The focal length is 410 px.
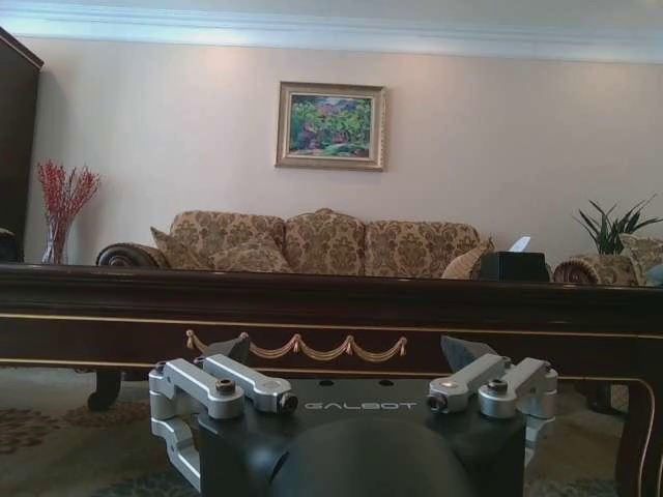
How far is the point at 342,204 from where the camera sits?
298.9 centimetres

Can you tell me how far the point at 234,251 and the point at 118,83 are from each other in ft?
5.619

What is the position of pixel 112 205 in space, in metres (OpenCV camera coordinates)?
(-1.562, -0.342, 2.954)

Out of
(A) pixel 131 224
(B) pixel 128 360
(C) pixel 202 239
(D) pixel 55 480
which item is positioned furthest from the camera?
(A) pixel 131 224

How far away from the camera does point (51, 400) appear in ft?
5.175

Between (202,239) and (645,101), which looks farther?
(645,101)

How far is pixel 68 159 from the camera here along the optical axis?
2976 millimetres

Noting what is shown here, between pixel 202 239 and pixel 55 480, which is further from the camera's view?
pixel 202 239

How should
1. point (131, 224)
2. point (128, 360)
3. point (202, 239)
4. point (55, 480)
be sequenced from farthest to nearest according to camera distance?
point (131, 224)
point (202, 239)
point (55, 480)
point (128, 360)

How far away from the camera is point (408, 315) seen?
0.842m

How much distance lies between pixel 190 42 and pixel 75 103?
0.972 metres

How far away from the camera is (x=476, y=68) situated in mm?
3089

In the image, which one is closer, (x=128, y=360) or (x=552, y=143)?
(x=128, y=360)

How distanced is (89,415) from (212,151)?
206.2 centimetres

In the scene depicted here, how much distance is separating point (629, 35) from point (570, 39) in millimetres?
449

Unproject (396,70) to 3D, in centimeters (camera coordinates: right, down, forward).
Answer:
(53.8, -138.6, 307.8)

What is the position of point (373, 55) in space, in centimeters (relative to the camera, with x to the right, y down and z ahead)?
(36.6, -150.9, 308.6)

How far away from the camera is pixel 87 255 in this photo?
2.917 m

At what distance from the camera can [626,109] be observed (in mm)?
3085

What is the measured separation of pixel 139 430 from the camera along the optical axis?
1.309m

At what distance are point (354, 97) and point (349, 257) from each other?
1266 millimetres

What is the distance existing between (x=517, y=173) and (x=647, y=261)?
1.547 meters

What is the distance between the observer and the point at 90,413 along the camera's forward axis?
1449 millimetres
